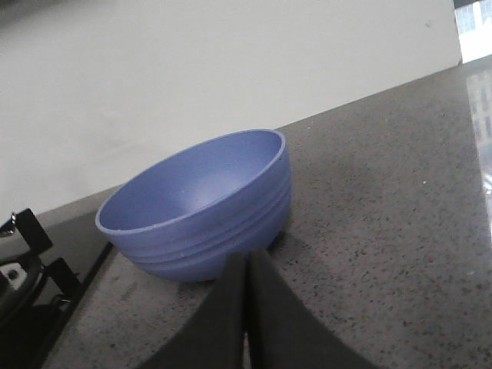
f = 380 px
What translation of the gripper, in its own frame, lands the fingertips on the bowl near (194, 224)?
Left by 0.030 m, down by 0.029 m, forward by 0.091 m
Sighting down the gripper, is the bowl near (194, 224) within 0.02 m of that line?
Nope
